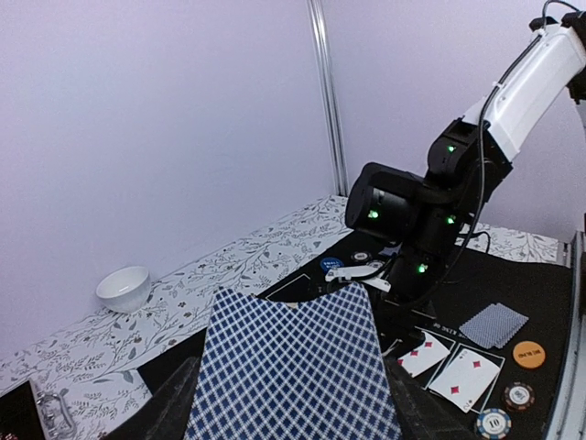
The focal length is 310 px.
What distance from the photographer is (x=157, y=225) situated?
2.138ft

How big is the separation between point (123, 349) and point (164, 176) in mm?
369

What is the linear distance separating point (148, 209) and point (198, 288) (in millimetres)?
201

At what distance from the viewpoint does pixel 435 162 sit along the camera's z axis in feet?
0.974

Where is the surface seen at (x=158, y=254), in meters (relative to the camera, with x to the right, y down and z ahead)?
(-0.300, 0.087, 0.665)

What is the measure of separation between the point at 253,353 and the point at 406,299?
0.254 m

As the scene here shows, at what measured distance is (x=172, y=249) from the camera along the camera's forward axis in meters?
0.687

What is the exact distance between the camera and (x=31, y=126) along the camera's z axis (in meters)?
0.429

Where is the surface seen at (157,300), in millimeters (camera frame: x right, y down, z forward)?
(-275, 174, 593)

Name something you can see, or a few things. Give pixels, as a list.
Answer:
- blue button [331,264]

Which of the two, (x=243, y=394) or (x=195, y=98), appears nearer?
(x=243, y=394)

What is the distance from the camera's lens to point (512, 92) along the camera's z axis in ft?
0.780

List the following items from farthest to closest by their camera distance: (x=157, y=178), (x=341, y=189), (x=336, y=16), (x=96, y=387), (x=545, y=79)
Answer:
1. (x=341, y=189)
2. (x=336, y=16)
3. (x=157, y=178)
4. (x=96, y=387)
5. (x=545, y=79)

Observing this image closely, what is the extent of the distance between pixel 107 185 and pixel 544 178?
0.959 m

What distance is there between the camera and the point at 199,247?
2.405 feet

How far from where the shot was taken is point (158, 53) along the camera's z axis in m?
0.572

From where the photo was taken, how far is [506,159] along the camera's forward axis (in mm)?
252
